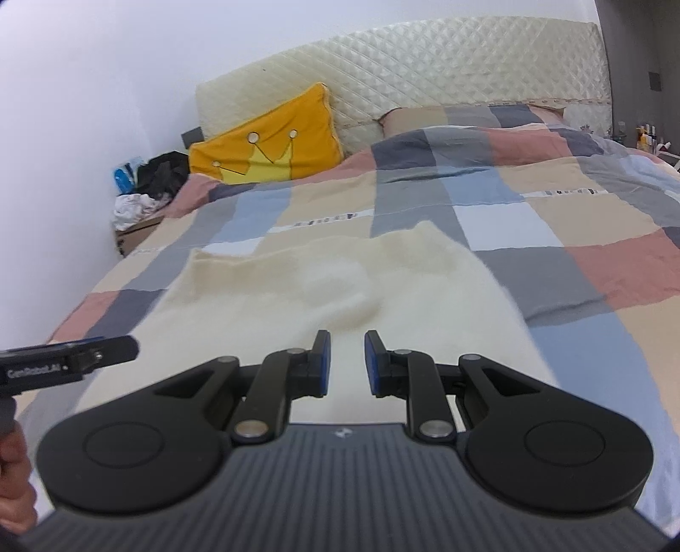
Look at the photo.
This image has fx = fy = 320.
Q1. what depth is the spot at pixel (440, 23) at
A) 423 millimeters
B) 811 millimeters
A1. B

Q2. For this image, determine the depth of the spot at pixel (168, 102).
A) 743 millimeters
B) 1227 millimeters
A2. B

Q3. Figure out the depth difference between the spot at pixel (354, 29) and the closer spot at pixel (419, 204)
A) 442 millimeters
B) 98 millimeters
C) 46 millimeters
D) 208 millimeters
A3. A

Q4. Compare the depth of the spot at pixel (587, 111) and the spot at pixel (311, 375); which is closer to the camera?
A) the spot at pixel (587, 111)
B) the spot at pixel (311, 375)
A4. B

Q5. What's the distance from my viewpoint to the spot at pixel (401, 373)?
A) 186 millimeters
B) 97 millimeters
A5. B

